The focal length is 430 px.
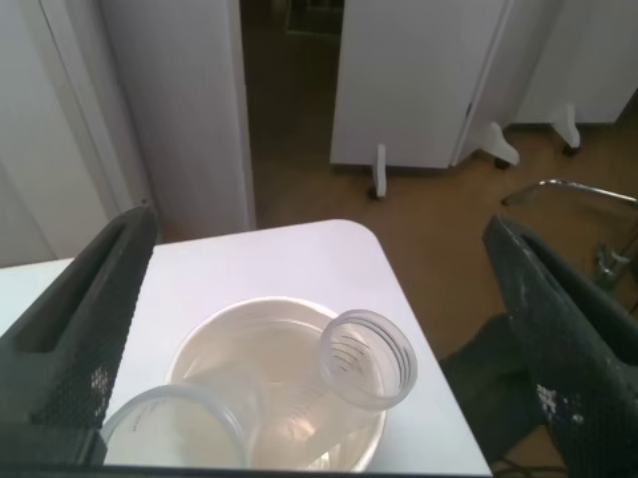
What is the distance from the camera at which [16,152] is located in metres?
0.857

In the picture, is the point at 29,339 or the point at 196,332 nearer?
the point at 29,339

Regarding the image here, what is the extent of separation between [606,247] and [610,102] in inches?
41.48

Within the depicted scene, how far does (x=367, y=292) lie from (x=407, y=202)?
3.708 feet

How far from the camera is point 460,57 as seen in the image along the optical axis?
3.887ft

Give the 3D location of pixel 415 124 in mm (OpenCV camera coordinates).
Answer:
(288, -347, 1333)

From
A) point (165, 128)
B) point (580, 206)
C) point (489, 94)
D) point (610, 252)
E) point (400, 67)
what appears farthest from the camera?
point (580, 206)

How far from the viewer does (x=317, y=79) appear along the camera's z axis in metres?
1.915

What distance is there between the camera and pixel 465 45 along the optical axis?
116.1 cm

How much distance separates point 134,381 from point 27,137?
0.768 metres

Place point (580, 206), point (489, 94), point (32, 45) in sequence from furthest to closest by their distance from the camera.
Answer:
point (580, 206), point (489, 94), point (32, 45)

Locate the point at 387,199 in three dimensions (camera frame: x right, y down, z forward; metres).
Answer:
(0.213, -0.123, 1.387)

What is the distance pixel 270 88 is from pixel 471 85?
890mm

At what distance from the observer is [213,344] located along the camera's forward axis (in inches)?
6.36

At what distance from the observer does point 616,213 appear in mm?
1397

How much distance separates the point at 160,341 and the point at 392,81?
114.1 cm

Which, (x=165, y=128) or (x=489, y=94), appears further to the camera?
(x=489, y=94)

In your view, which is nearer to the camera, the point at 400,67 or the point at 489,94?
the point at 400,67

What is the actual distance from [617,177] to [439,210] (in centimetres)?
65.7

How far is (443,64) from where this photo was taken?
1.196 metres

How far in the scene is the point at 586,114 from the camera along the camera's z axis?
1663mm

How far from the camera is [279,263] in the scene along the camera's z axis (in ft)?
0.985

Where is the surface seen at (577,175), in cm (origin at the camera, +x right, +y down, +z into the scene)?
(86.4, -21.2, 151.7)
